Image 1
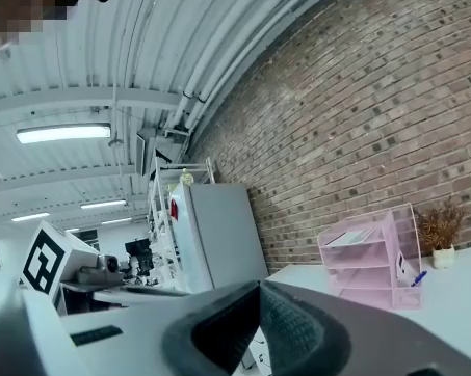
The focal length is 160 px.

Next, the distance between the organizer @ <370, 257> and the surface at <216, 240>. 877 millimeters
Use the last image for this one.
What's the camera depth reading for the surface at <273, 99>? 1091 millimeters
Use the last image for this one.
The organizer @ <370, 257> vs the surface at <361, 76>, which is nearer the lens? the organizer @ <370, 257>
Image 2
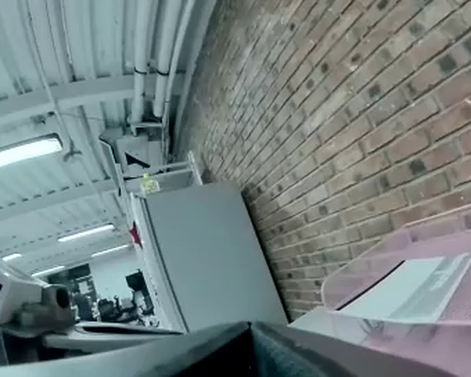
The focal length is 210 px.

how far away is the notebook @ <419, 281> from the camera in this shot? 195 millimeters
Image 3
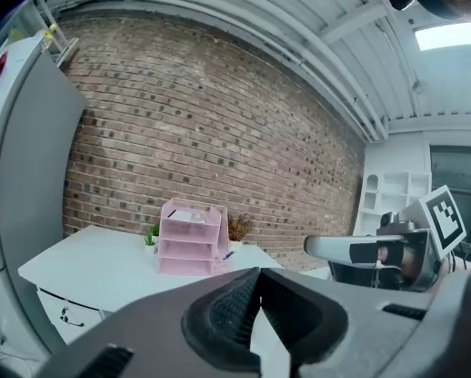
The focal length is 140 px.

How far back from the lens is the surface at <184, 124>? 844 millimeters
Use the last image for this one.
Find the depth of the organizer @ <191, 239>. 508 millimeters
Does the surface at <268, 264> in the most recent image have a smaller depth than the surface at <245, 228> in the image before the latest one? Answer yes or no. yes
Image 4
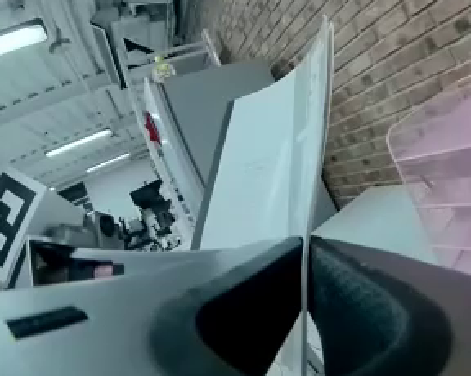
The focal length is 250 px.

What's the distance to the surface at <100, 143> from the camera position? 4352 millimeters
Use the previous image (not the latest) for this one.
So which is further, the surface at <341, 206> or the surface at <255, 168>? the surface at <341, 206>
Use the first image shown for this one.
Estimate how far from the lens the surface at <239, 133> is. 1450 millimeters
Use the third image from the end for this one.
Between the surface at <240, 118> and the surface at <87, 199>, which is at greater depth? the surface at <87, 199>
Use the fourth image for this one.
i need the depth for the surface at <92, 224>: 193 millimeters
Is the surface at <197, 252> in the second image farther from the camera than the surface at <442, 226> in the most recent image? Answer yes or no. yes
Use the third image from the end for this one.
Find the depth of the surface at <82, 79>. 1555 millimeters
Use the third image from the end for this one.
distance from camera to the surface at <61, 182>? 2664 millimeters
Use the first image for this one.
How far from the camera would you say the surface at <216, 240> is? 1015 millimeters
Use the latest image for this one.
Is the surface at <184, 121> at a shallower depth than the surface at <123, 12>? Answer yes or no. yes
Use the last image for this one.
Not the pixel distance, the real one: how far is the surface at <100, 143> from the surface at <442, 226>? 4952 millimeters
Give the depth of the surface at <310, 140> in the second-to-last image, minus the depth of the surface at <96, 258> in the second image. -2414 millimeters
